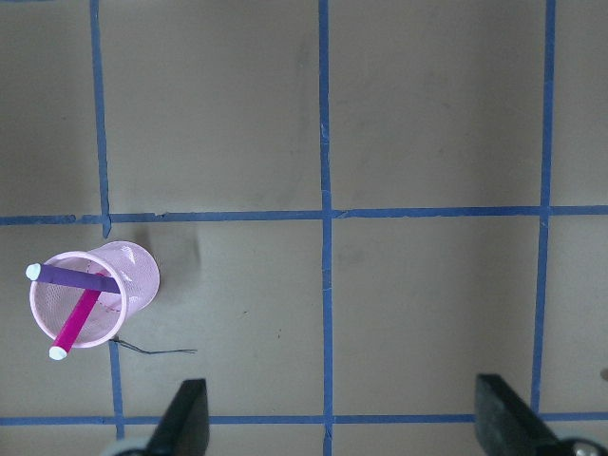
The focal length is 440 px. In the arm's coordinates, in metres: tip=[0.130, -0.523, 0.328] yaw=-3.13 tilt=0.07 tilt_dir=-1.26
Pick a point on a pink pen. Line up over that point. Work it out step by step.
Pink pen: at (66, 337)
Going straight down, the gripper lands at: (323, 265)
Gap right in the picture: about -0.231 m
Gap up in the picture: about -0.044 m
Picture right, in the arm's axes = (cos(yaw), sin(yaw)) = (cos(-3.13), sin(-3.13)) = (-1.000, -0.012)
Picture up, in the arm's axes = (-sin(yaw), cos(yaw)) = (0.012, -1.000)
Move = gap right * picture right + gap up * picture up = -0.231 * (-1.000, -0.012) + (-0.044) * (0.012, -1.000) = (0.230, 0.047) m
New position = tip + move = (0.130, -0.523) + (0.230, 0.047) = (0.360, -0.476) m
Length of the move = sqrt(0.230^2 + 0.047^2) = 0.235 m
Lined up to begin with (within 0.02 m)? 0.235 >= 0.02, so no
